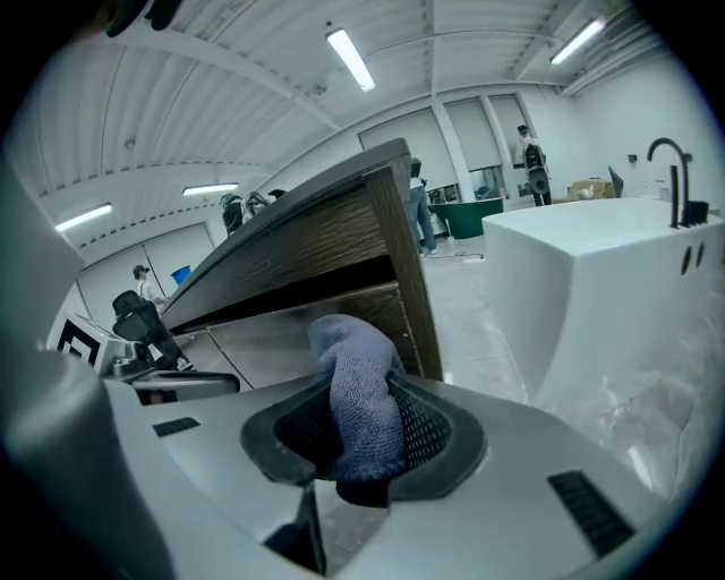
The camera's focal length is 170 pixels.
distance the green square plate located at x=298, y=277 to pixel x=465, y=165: no green square plate visible
pixel x=224, y=347 distance from lens: 266 mm
sensor-to-pixel x=241, y=317 distance: 204 mm
pixel of the blue-grey cloth: x=360, y=397
